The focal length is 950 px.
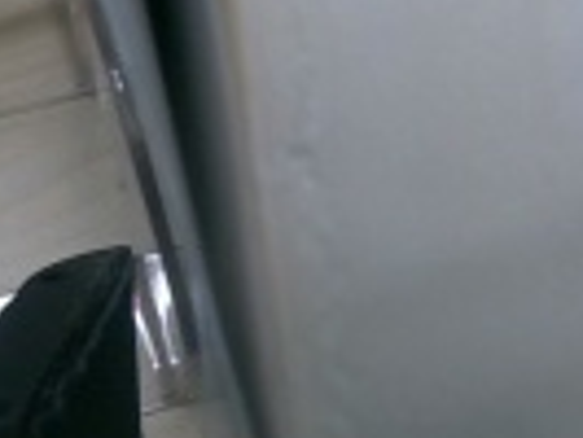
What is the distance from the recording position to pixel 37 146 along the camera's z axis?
0.286 metres

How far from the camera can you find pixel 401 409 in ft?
0.180

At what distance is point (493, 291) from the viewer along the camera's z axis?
55 mm

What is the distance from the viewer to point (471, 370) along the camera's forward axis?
0.055m

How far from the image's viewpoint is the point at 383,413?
5.5cm

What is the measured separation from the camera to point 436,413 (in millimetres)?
55
